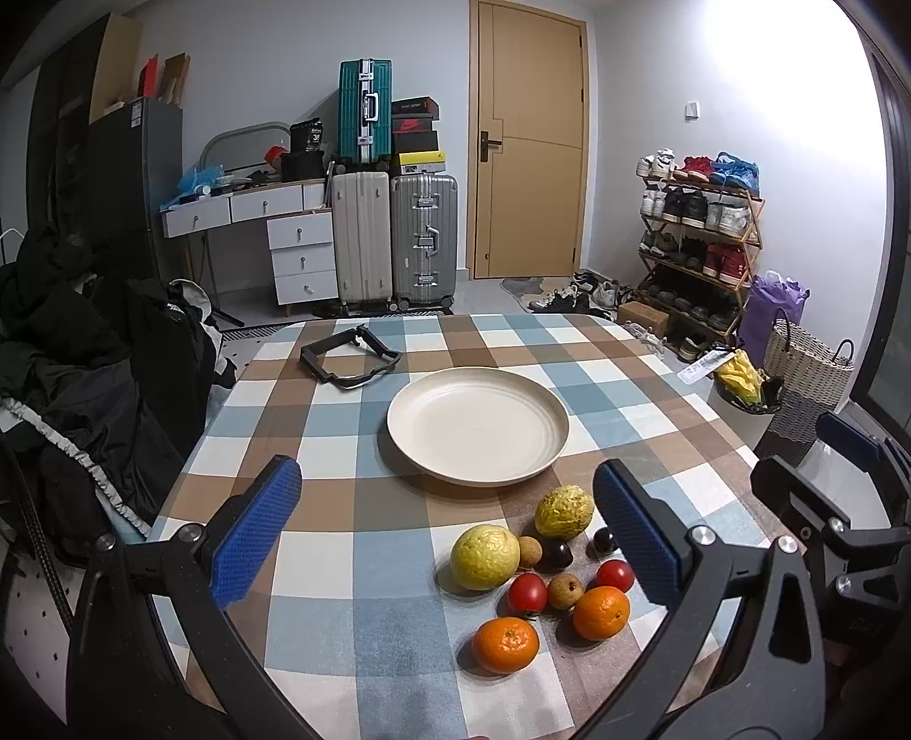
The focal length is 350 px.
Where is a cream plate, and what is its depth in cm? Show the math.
Pixel: (477, 433)
Opposite edges: (388, 426), (569, 426)
Size in pixels = 569 - 388 = 181 px
True size ~ 19.4 cm
Distance = focal length * true size / size in pixels = 350 * 19.4 / 181 = 37.5 cm
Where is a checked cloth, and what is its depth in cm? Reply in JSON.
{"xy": [342, 570], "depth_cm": 22.8}
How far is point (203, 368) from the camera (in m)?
0.70
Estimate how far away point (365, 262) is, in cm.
174.3
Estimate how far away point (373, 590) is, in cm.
21.4
